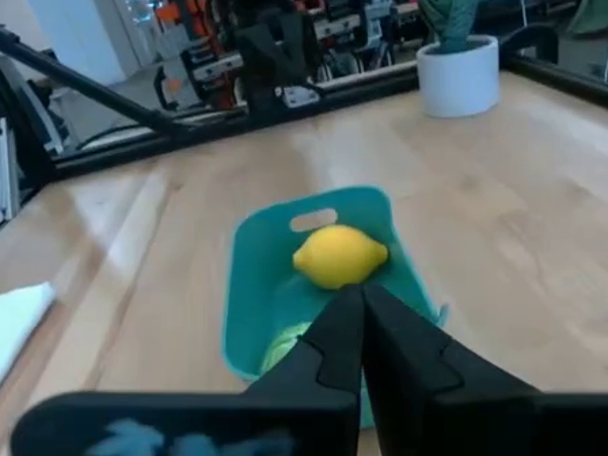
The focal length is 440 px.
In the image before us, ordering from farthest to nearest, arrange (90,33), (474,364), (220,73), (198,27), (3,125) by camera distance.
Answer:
(90,33) → (198,27) → (3,125) → (220,73) → (474,364)

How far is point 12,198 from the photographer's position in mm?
555

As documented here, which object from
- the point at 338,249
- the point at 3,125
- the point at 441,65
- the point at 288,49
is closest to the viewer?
the point at 338,249

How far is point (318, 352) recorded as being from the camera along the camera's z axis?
6.9 centimetres

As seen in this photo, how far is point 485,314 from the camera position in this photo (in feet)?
0.804

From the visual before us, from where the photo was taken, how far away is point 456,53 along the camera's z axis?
46.5 cm

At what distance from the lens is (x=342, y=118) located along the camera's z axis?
586mm

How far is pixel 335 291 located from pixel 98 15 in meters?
4.498

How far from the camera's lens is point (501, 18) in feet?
8.786

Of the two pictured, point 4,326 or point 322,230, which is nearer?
point 322,230

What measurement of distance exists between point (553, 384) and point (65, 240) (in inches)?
17.49

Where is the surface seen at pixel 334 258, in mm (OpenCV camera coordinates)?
(19, 18, 265)

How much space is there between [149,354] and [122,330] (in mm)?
41

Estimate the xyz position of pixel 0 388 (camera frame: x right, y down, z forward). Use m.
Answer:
(-0.195, 0.103, 0.284)

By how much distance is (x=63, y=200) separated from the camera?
1.831 ft

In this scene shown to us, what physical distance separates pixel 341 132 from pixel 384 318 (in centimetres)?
48.0

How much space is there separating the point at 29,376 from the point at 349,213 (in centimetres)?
23.5

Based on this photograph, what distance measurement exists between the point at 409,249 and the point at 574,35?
12.003ft

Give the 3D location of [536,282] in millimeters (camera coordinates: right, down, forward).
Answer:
(139, 33, 256)

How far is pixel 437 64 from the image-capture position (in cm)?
47.9

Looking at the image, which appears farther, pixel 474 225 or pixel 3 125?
pixel 3 125

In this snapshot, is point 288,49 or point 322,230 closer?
point 322,230

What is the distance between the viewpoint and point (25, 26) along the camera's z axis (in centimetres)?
369.2
